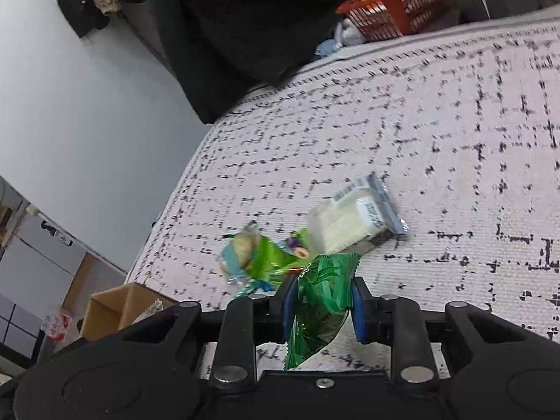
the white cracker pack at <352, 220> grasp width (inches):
2.0
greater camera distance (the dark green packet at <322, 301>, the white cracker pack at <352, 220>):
white cracker pack
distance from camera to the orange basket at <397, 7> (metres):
0.372
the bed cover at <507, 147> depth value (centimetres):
20.9
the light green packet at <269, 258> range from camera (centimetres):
23.1
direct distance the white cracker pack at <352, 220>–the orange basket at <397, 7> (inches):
13.1
